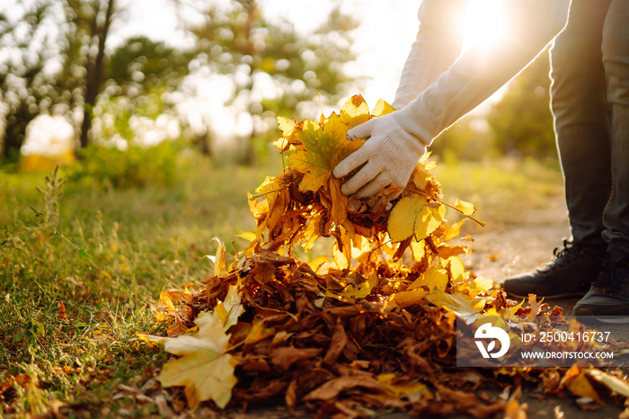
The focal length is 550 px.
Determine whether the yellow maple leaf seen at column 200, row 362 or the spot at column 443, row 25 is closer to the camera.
The yellow maple leaf seen at column 200, row 362
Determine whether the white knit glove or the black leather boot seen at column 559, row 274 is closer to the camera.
The white knit glove
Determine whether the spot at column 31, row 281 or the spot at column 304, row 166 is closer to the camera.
The spot at column 304, row 166
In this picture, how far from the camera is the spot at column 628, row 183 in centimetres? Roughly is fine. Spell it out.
One hundred sixteen centimetres
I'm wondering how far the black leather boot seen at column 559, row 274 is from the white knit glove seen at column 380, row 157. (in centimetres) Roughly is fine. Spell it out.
Sixty-five centimetres
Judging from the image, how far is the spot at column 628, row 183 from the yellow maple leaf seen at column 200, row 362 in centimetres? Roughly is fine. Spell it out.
Ninety-three centimetres
